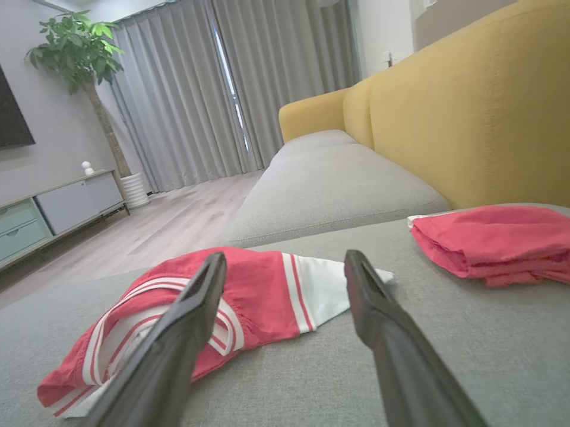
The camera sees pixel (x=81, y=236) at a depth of 260.1 centimeters.
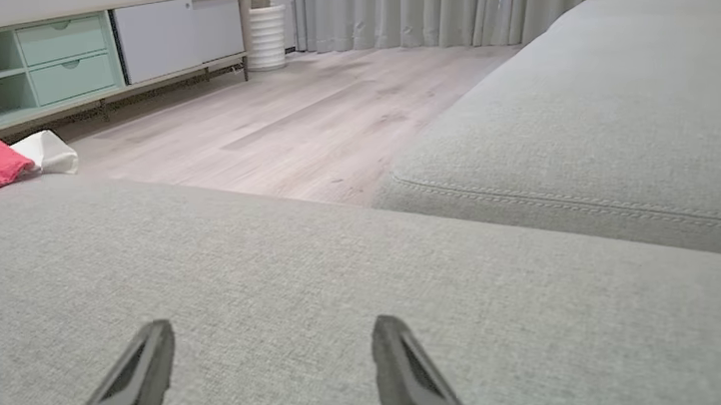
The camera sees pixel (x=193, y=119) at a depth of 225.6 centimeters.
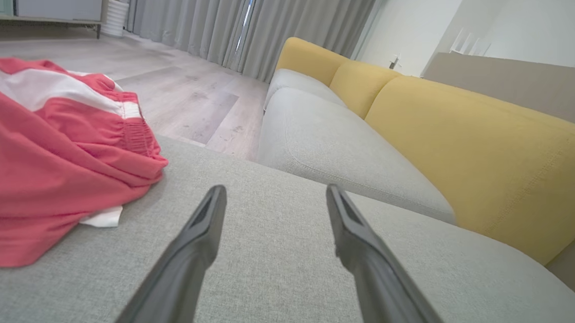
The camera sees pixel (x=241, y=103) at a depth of 214.6 centimeters.
